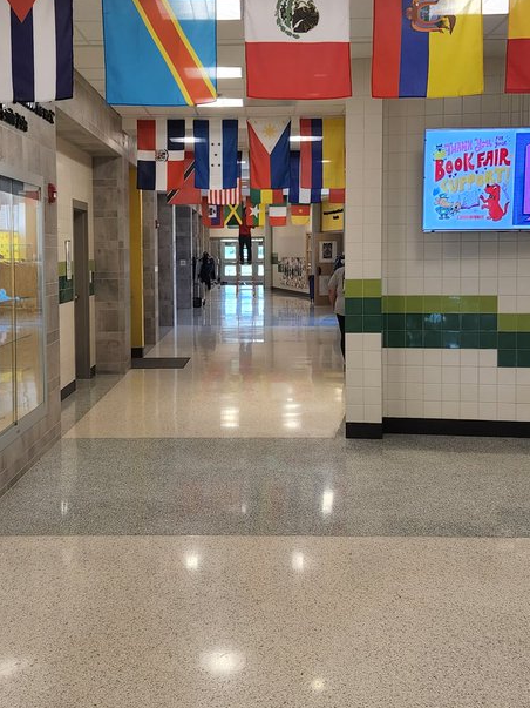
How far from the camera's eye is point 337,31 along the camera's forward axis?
4.35 metres

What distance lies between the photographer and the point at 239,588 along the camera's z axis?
14.0ft

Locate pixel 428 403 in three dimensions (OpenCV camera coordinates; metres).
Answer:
(1.55, 0.46, 7.98)

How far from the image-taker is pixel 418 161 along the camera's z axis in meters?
7.68

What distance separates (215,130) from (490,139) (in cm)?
389

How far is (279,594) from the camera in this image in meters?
4.21

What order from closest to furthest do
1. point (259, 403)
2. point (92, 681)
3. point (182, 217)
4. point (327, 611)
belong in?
point (92, 681)
point (327, 611)
point (259, 403)
point (182, 217)

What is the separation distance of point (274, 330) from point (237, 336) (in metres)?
1.21

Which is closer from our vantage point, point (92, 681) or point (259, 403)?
point (92, 681)

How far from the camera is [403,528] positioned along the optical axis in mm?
5229

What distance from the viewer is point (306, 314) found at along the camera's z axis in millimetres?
21389

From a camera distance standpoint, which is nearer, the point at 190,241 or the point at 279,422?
the point at 279,422

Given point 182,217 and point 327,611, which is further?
point 182,217

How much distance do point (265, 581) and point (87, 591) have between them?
0.91m

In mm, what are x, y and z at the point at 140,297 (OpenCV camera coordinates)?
(-2136, -975, 14110)

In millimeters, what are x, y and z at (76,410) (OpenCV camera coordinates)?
(-2079, 611, 9153)

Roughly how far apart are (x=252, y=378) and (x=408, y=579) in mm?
6876

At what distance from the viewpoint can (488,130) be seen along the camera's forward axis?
7282 mm

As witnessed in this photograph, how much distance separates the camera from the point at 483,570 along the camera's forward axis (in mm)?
4569

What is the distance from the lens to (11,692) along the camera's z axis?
3.27 meters

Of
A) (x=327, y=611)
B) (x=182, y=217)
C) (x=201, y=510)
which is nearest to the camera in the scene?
(x=327, y=611)

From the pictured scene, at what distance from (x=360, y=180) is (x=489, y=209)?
3.82 ft

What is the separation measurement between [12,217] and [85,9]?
5.43ft
